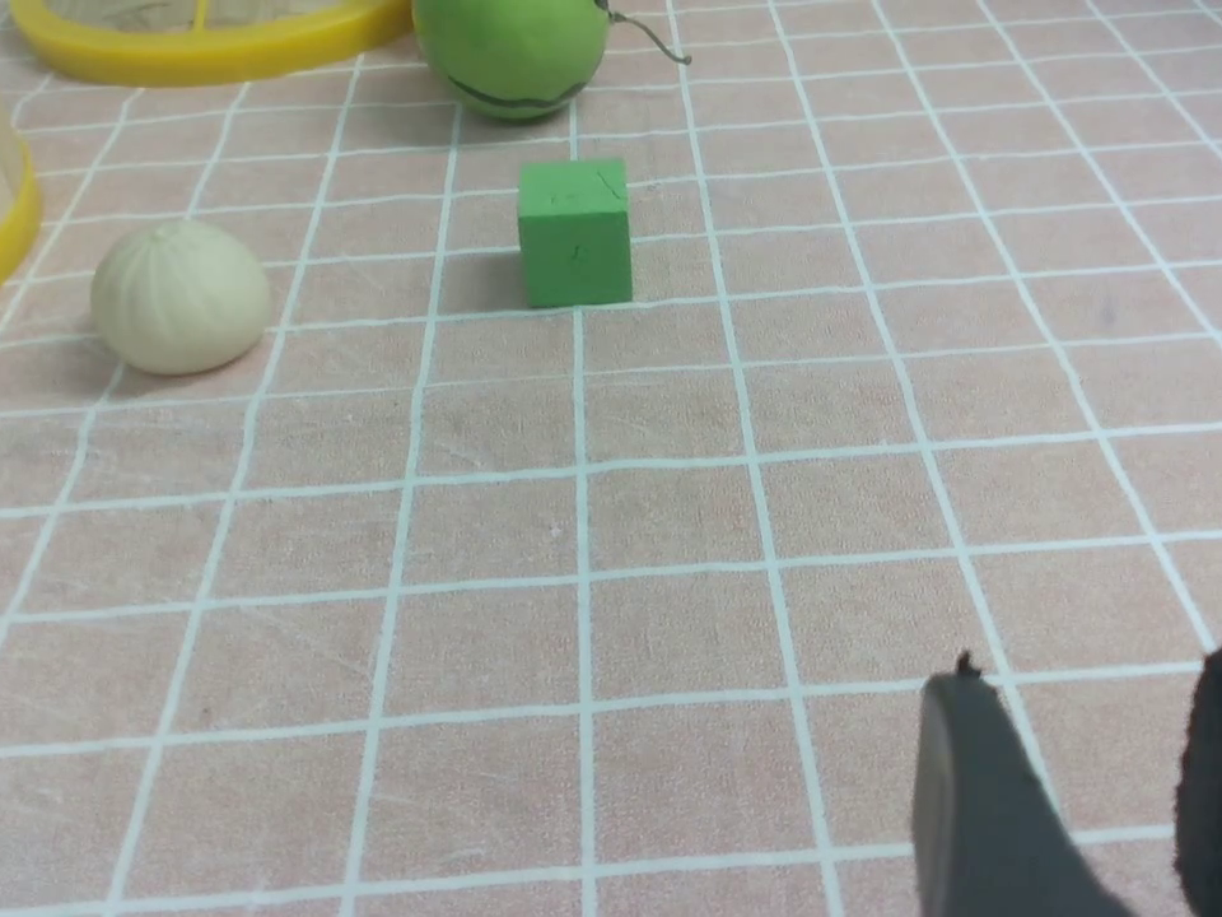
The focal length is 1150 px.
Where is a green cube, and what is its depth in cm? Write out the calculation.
Position in the image: (573, 232)
Edges: (570, 161), (578, 304)
Apparent size = sqrt((578 - 570)^2 + (304 - 161)^2) = 143 px
Actual size ≈ 4.7 cm
Depth = focal length * actual size / apparent size = 1150 * 4.7 / 143 = 37.8 cm
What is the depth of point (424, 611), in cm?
29.2
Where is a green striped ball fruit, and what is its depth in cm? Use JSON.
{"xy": [511, 51], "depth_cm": 44.0}
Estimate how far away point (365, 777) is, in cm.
25.8
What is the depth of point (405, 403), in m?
0.352
